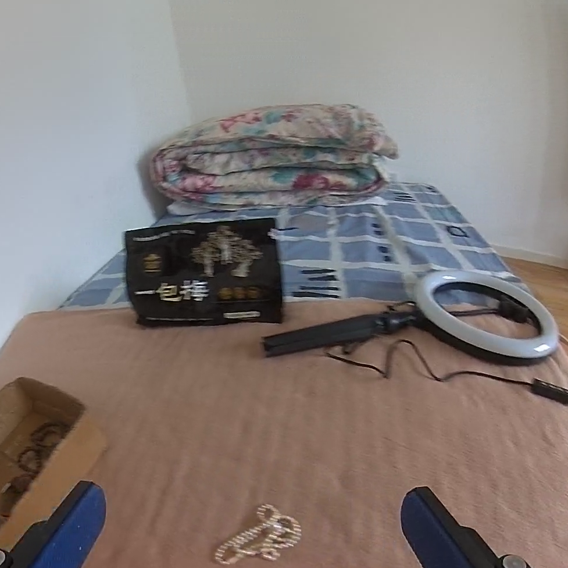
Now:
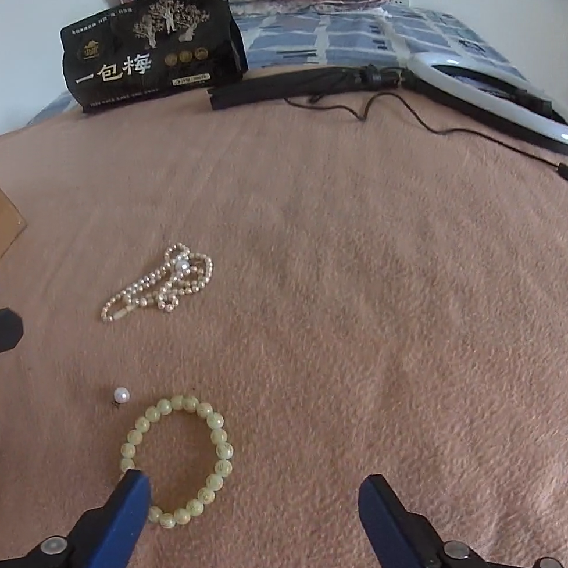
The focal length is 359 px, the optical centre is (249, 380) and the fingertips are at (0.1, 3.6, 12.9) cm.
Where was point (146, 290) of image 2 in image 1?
[250, 543]
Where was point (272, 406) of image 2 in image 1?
out of view
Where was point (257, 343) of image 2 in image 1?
out of view
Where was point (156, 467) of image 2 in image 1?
out of view
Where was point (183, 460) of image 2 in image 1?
out of view
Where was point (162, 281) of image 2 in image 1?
[262, 536]
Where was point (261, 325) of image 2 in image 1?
out of view
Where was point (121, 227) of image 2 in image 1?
[213, 478]
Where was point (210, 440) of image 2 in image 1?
out of view
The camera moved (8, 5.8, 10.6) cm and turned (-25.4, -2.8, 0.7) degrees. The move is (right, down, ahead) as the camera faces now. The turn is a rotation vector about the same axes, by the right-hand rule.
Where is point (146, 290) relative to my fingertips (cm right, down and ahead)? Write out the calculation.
Same point in image 1: (250, 543)
Lens distortion: large, but it has little effect on this depth
Without the rotation = (250, 543) rotated by (25.4, 2.8, -0.7) degrees = (268, 374)
Disparity in x = 268 - 146 = 122 px
Pixels from centre = 268 - 249 = 19 px
Depth = (focal length * move right - pixels from centre * move ahead) / disparity = (359 * 8 - 19 * 10.6) / 122 = (2872 - 201.4) / 122 = 2670.6 / 122 = 21.9 cm
Right of the camera: about -6.7 cm
Down from the camera: about -5.7 cm
From the fingertips = (right, down, depth) - fingertips = (-6.7, -5.7, 21.9) - (0.1, 3.6, 12.9) = (-6.8, -9.3, 9.0) cm
Would closing now pinch that exact spot? no
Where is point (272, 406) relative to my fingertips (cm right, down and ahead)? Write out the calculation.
Same point in image 1: out of view, so can't triangulate
Depth by eye: about 16.8 cm
Right of the camera = (x - centre x) * depth / focal length = (272 - 249) * 16.8 / 359 = 1.1 cm
Down from the camera = (y - centre y) * depth / focal length = (406 - 380) * 16.8 / 359 = 1.2 cm
From the fingertips = (right, down, depth) - fingertips = (1.1, 1.2, 16.8) - (0.1, 3.6, 12.9) = (1.0, -2.4, 3.9) cm
Would closing now pinch that exact spot? no
